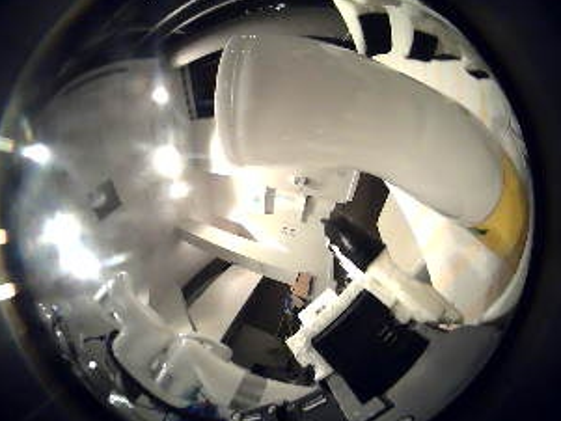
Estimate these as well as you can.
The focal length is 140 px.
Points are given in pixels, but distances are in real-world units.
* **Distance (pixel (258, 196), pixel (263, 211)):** 41 cm
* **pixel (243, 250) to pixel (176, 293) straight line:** 253 cm
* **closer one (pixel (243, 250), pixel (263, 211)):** pixel (243, 250)
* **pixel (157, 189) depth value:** 241 cm
